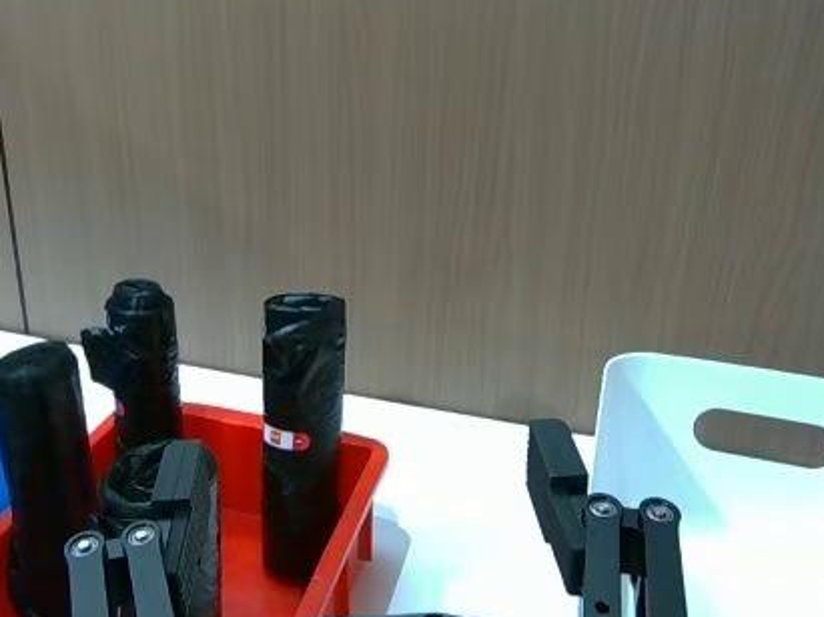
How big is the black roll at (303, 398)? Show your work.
Real span ~ 16.3 cm
Endpoints: (303, 293), (303, 579)
Apparent span = 579 - 293 = 286 px
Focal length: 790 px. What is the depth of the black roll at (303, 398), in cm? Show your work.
Distance = focal length * real span / apparent span = 790 * 16.3 / 286 = 45.0 cm
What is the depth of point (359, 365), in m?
0.643
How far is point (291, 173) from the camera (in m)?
0.609
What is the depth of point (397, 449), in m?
0.581
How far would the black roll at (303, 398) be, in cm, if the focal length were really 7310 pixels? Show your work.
Distance = focal length * real span / apparent span = 7310 * 16.3 / 286 = 416.6 cm
